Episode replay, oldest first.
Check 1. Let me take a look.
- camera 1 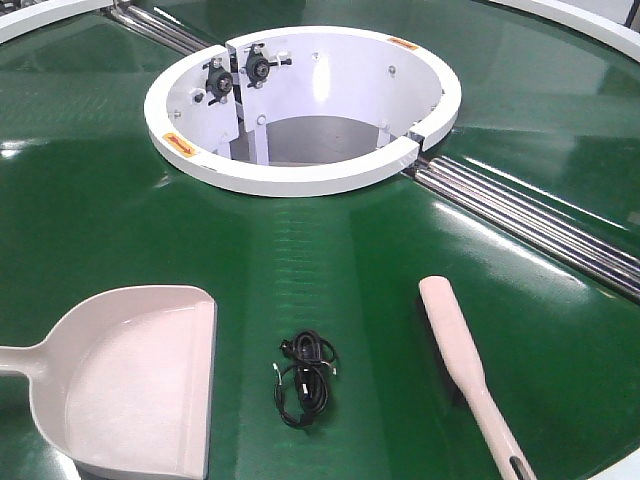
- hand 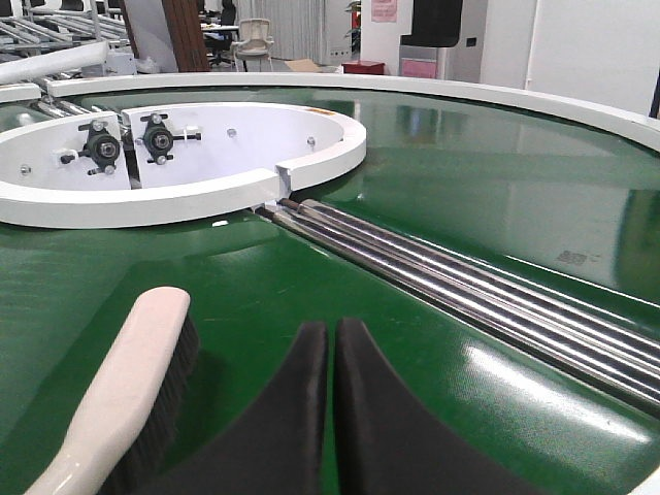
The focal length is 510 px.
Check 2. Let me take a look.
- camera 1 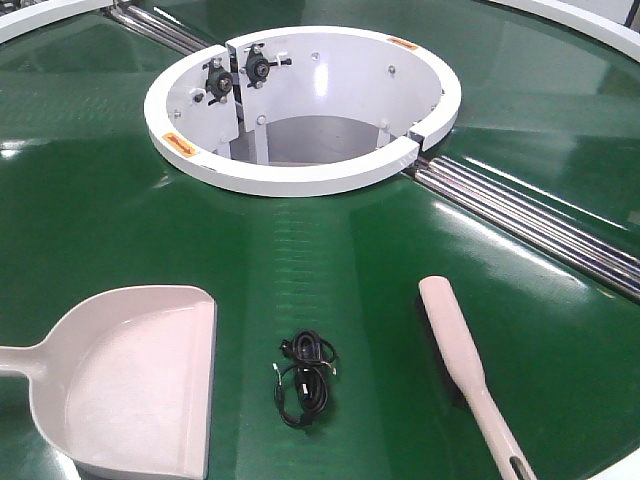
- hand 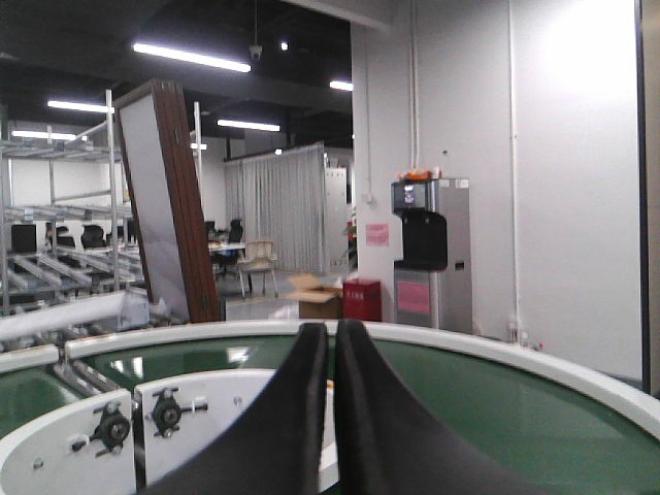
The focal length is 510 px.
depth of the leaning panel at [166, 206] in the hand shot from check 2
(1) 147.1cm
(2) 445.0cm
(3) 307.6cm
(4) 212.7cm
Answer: (4)
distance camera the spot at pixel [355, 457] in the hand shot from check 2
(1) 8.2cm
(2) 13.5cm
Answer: (1)
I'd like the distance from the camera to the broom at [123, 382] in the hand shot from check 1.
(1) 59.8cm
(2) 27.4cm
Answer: (2)
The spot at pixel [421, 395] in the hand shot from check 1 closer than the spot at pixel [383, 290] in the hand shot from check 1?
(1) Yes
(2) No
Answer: (1)
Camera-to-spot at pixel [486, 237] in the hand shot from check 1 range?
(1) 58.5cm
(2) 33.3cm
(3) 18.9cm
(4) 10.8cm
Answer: (1)
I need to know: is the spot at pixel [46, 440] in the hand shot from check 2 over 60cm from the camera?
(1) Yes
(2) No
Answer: (1)
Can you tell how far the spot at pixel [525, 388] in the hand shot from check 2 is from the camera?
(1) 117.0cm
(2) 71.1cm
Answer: (1)
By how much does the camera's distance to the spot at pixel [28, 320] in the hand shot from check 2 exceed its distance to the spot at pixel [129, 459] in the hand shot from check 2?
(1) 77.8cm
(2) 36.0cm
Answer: (1)
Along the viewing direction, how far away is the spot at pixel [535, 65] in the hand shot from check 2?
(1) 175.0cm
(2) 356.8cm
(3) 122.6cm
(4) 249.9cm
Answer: (2)
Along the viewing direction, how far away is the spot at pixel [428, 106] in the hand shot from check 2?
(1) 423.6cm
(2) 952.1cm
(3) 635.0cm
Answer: (1)
